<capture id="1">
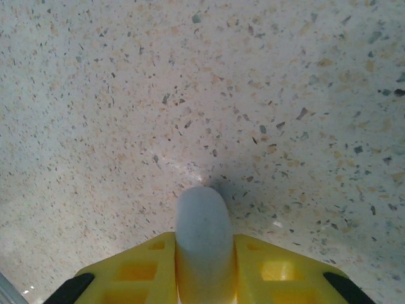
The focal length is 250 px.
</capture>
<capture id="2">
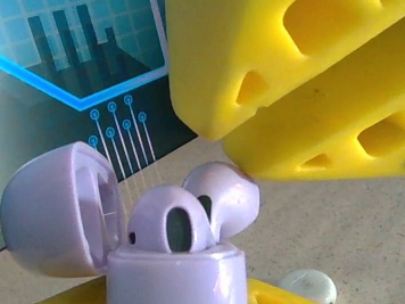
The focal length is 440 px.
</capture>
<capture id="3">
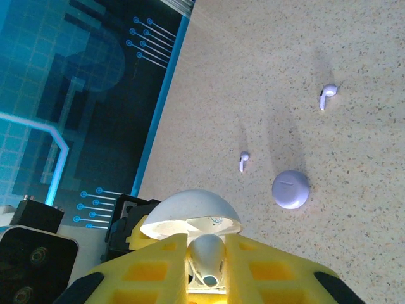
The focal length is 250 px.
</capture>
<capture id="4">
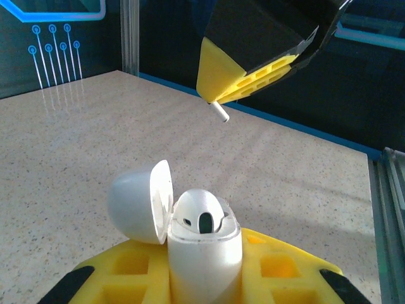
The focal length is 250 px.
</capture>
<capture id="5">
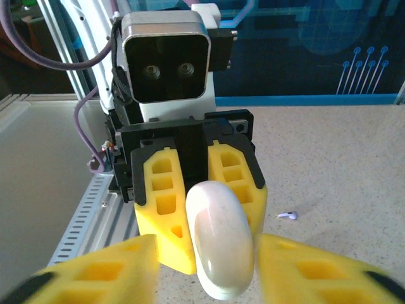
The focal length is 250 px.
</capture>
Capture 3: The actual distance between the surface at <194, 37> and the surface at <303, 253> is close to 610 millimetres.
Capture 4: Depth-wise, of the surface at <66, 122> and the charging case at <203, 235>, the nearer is the charging case at <203, 235>.
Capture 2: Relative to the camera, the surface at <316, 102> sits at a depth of 87 millimetres.
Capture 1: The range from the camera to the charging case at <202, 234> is 79 millimetres.
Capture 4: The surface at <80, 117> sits 483 millimetres from the camera.
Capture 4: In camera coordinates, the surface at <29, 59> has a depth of 529 millimetres.
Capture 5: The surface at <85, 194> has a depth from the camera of 502 millimetres.
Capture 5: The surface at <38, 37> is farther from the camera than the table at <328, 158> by 1409 millimetres.
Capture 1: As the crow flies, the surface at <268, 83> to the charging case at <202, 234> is 58 millimetres.
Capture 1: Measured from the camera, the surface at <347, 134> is 83 millimetres away.
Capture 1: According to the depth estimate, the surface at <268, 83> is 91 millimetres from the camera.
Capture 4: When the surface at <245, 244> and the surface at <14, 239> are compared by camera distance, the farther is the surface at <14, 239>.
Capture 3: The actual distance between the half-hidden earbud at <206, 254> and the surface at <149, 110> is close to 757 millimetres.
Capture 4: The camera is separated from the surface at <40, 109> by 489 millimetres.
